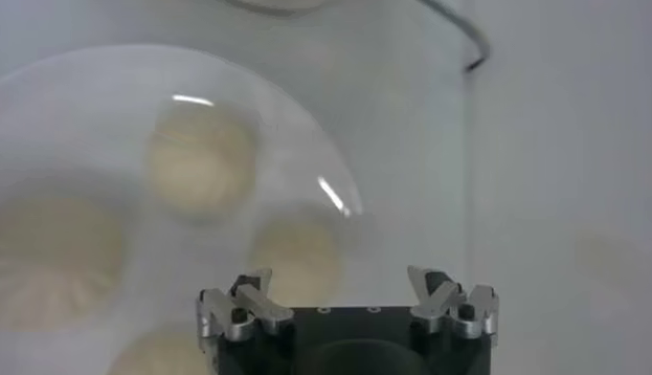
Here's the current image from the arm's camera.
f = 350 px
nearer of the surface at (362, 269) and the surface at (109, 111): the surface at (109, 111)
the surface at (625, 76) z distance from camera: 34.4 cm
far object the baozi at (201, 164) vs the surface at (449, 350): the baozi at (201, 164)
viewer distance to the surface at (51, 78): 21.6 cm
the surface at (162, 202) distance to camera: 25.8 cm
